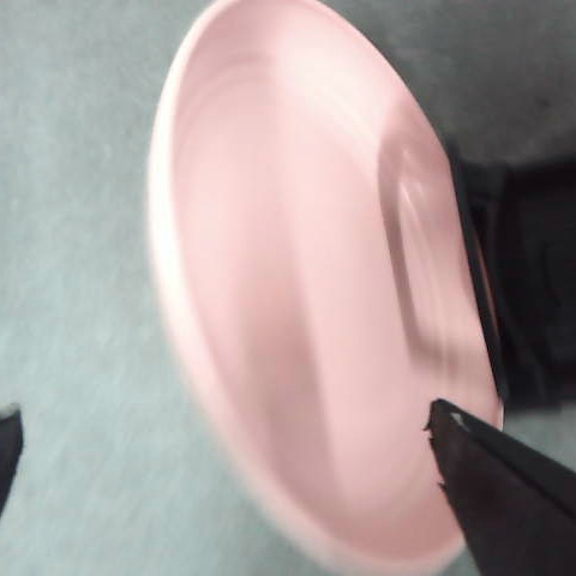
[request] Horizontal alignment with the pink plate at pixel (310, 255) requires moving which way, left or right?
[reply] right
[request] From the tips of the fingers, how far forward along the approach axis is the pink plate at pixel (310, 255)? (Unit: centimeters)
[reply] 10.8cm
